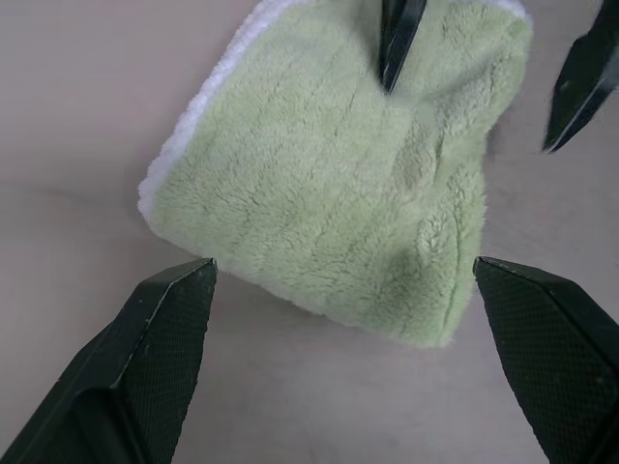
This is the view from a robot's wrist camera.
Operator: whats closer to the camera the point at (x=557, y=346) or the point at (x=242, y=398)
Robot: the point at (x=557, y=346)
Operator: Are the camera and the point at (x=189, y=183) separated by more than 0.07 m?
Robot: yep
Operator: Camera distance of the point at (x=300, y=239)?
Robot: 0.122 m
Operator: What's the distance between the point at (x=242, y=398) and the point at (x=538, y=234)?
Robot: 0.133 m
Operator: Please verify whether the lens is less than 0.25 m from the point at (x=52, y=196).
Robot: yep
